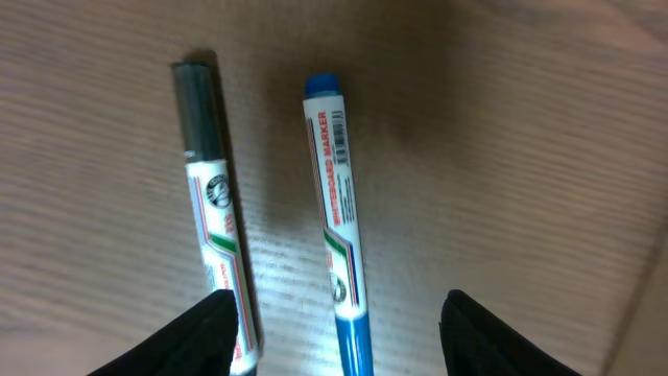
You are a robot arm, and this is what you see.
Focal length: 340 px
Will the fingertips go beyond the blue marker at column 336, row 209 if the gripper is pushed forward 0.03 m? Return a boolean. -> False
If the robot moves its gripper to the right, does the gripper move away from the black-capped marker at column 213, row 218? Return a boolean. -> True
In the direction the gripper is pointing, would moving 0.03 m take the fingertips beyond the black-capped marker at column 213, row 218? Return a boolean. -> False
